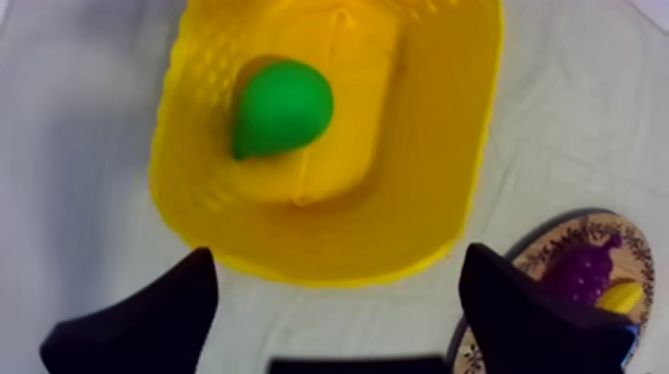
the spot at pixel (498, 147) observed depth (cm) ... 34
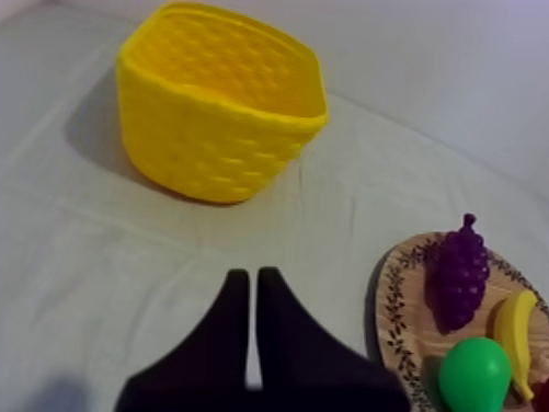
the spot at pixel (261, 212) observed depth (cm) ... 44
